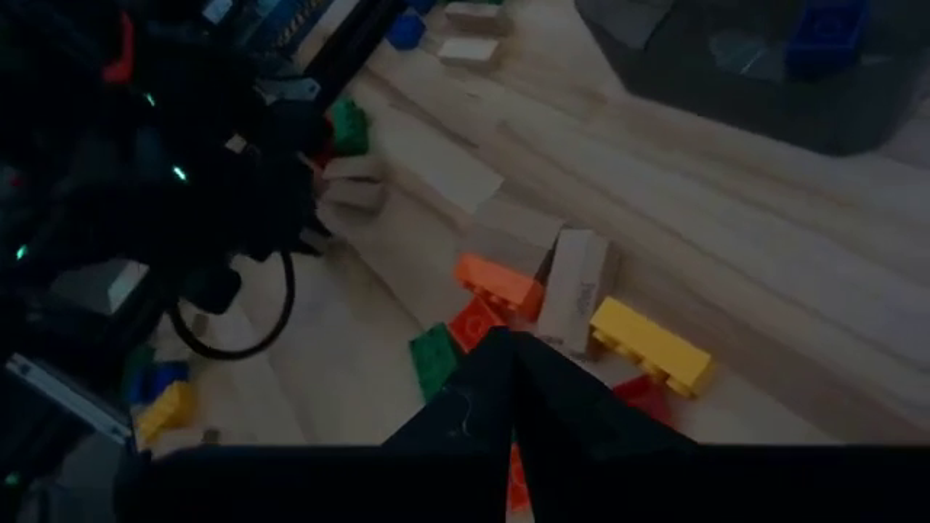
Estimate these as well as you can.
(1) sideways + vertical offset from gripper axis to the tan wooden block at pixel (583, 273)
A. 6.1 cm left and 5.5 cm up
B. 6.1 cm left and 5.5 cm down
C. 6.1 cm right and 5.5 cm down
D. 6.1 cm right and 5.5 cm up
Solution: C.
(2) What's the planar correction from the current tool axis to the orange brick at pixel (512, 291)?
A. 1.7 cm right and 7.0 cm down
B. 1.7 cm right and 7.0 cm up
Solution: A.
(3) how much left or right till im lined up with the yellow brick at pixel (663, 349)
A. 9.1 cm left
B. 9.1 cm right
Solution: B.
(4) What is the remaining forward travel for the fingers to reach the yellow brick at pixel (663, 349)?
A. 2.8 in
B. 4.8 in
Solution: B.
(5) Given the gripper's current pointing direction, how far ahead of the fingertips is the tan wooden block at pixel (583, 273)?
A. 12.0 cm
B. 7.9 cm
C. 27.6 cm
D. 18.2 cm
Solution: D.
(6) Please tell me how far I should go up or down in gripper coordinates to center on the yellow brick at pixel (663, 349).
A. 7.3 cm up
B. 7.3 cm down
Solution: B.
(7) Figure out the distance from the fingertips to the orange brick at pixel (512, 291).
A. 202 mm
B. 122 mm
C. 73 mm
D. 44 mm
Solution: A.
